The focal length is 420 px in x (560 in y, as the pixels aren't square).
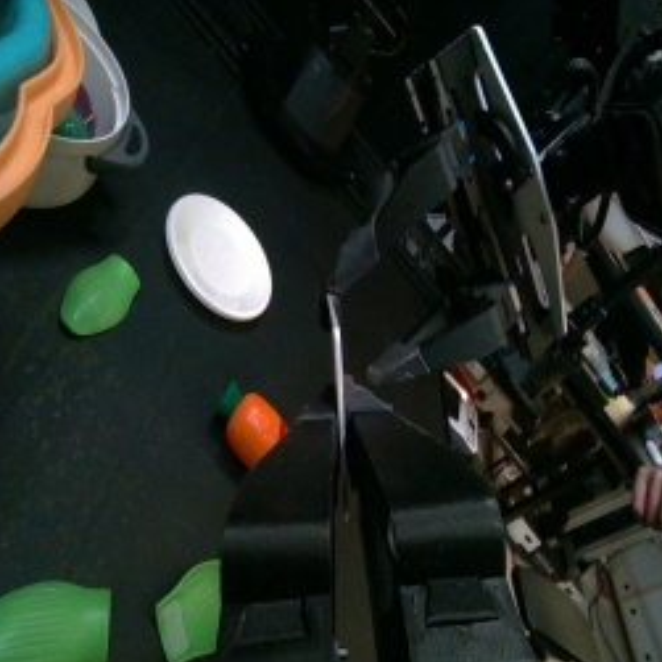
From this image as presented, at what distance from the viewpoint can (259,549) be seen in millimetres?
70

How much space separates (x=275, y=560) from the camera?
69 mm

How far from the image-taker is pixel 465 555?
0.071 m

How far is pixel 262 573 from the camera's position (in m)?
0.069

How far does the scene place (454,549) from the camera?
0.071 meters

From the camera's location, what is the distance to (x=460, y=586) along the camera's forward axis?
7.0 cm

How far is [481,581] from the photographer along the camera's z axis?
0.232ft

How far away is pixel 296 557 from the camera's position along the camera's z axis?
0.069 meters

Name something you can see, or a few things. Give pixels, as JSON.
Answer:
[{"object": "white plate", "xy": [220, 257]}, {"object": "cleaver", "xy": [338, 365]}]
